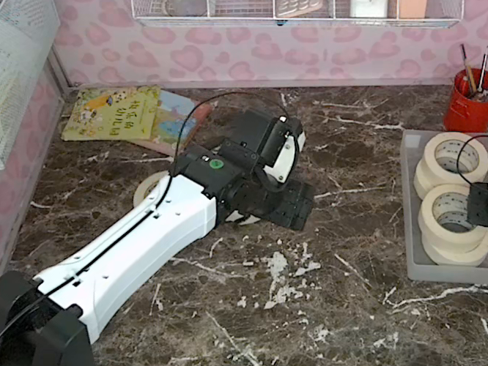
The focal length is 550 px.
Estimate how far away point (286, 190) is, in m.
0.753
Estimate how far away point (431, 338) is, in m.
0.875
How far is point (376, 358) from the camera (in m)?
0.857
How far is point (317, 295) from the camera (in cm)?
92.2
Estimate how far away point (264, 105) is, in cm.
120.5
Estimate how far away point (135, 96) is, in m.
1.204
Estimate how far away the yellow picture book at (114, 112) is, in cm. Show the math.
Real span ≈ 20.2 cm
Edge pixels: (69, 112), (160, 112)
Span in pixels = 160 - 69 = 91 px
Depth = focal length · real span / span in pixels = 550 · 20.2 / 91 = 122.1 cm
